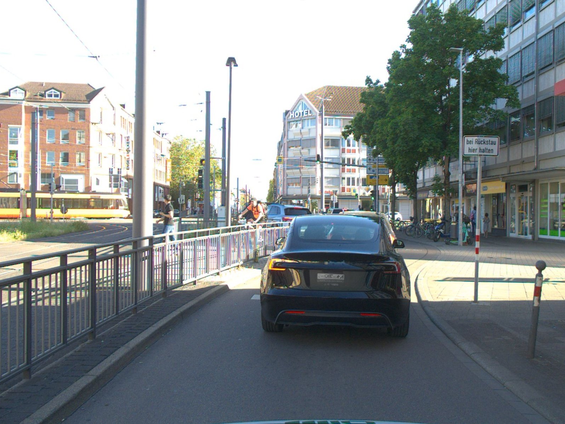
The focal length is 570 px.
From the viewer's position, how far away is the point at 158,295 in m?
8.50

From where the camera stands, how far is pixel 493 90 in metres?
29.1

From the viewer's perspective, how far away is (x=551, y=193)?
2780 cm

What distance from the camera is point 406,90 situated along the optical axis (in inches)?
1138

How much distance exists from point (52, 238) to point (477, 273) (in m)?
19.4

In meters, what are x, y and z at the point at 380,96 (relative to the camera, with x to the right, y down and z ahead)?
(6.33, -7.07, 36.47)

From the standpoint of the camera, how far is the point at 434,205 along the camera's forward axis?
47052 mm

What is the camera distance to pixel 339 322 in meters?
6.29

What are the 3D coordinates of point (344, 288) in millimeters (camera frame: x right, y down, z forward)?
(684, 803, 6311)

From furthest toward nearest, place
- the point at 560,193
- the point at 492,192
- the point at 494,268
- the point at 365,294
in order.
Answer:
the point at 492,192 → the point at 560,193 → the point at 494,268 → the point at 365,294

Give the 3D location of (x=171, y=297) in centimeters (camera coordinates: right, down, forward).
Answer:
(-173, 128, 898)

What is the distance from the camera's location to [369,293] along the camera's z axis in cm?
628

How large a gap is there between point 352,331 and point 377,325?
2.33ft

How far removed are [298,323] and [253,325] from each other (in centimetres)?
130

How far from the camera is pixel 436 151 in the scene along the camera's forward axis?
28.2 m

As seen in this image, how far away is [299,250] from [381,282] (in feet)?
3.25

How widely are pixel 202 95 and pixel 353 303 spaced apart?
63.0 ft

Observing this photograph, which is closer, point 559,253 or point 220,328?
point 220,328

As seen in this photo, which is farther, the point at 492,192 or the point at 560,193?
the point at 492,192

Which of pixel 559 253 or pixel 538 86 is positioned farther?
pixel 538 86

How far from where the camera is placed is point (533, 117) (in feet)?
101

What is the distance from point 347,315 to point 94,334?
8.87 feet

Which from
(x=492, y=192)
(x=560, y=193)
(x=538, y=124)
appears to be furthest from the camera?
(x=492, y=192)
